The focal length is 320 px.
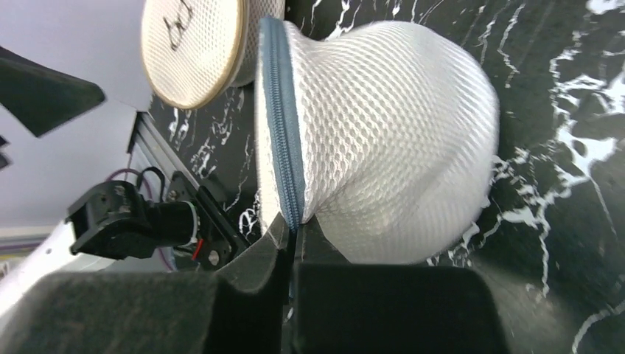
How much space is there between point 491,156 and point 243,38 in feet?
0.744

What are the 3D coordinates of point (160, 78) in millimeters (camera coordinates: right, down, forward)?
(-170, -113, 352)

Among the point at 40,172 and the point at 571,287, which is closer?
the point at 571,287

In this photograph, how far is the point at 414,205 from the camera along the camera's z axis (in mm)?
148

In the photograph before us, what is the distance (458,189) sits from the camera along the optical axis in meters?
0.159

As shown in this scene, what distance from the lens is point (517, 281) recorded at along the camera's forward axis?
19.9 centimetres

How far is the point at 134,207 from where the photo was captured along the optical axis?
0.366 meters

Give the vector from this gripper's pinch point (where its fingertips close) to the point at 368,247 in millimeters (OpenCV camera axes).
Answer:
(34, 14, 0)

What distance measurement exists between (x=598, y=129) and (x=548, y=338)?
4.87 inches

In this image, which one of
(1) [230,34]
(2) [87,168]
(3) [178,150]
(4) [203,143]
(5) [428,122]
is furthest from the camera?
(2) [87,168]

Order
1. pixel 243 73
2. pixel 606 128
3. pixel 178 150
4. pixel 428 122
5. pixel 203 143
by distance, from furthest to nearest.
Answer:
pixel 178 150
pixel 203 143
pixel 243 73
pixel 606 128
pixel 428 122

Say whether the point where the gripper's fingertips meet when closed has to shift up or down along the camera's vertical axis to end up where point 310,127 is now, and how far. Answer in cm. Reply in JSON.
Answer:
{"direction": "up", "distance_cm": 3.6}

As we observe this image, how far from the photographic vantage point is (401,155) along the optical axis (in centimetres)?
13.4

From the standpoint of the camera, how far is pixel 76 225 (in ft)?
1.161

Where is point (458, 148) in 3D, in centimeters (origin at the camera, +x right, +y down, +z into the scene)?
(7.0, -1.5, 15.3)

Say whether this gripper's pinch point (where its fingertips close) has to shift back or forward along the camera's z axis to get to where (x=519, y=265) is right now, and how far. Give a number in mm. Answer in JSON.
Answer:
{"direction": "forward", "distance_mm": 49}

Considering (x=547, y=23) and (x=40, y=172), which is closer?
(x=547, y=23)

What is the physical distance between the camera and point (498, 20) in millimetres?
212

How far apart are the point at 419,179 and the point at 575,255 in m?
0.117

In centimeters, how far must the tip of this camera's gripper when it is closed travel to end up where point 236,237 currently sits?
27.2

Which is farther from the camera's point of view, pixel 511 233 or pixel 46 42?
pixel 46 42

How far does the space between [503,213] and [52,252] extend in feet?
1.462

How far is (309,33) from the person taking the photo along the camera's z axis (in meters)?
0.328

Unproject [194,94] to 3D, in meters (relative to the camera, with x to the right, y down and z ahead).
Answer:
(-0.120, -0.087, 0.321)

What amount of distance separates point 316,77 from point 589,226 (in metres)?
0.176

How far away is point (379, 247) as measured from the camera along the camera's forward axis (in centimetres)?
15.1

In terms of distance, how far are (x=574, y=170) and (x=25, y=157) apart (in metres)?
0.750
